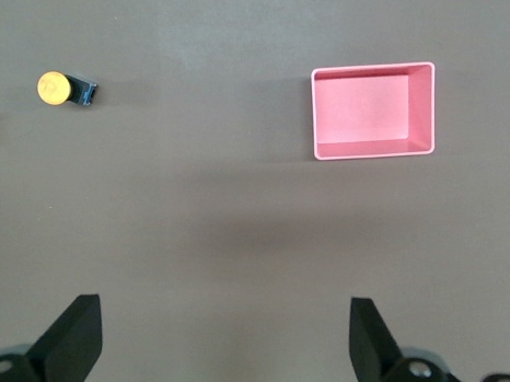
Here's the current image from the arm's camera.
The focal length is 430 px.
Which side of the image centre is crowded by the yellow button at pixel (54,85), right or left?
Left.
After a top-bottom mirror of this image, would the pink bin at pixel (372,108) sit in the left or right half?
Right.
